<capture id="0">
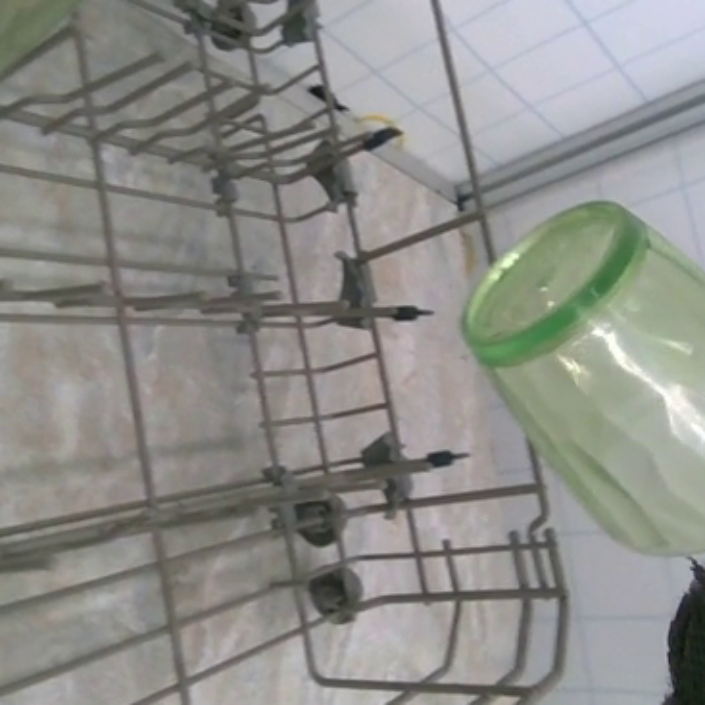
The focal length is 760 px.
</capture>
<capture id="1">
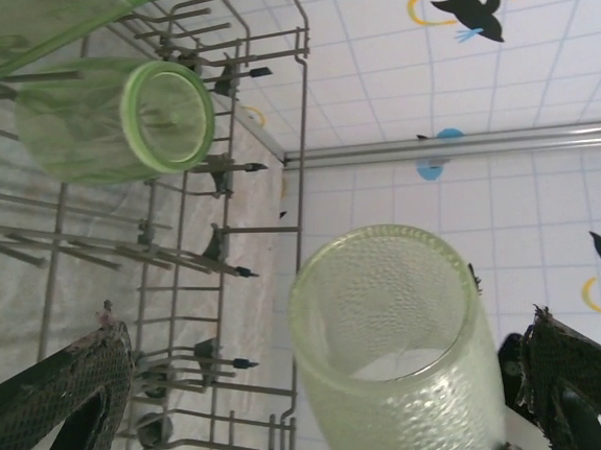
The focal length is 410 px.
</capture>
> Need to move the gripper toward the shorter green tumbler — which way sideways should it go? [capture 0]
right
